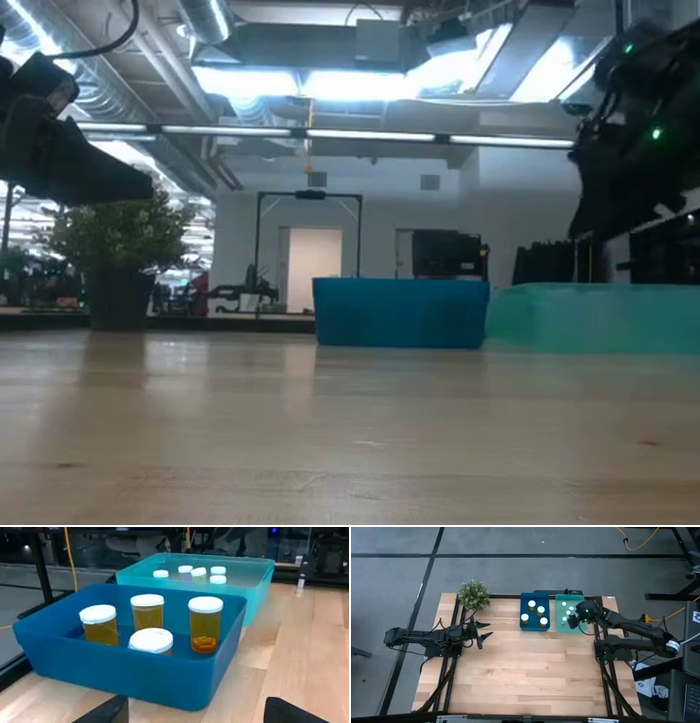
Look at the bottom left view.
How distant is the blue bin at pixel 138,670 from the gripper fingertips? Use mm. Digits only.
215
